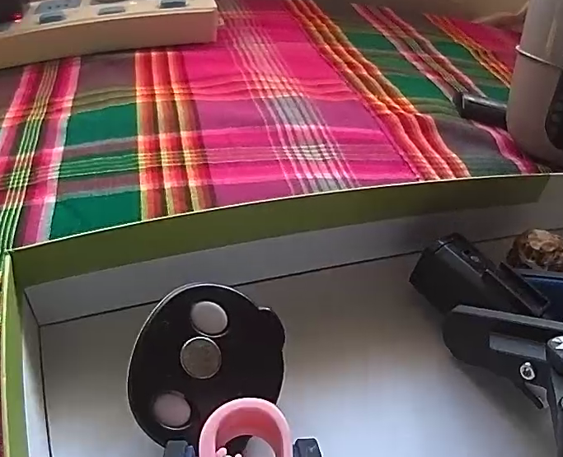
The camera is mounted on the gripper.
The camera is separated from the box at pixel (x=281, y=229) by 16.1 cm.
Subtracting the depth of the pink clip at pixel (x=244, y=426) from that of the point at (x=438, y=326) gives 5.6 cm.
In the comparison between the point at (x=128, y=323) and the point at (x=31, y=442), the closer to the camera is the point at (x=31, y=442).
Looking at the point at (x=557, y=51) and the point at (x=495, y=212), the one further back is the point at (x=557, y=51).
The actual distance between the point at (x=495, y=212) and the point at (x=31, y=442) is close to 18.1 cm.
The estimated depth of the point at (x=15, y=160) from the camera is 21.9 cm.
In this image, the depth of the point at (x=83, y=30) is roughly 30.2 cm.
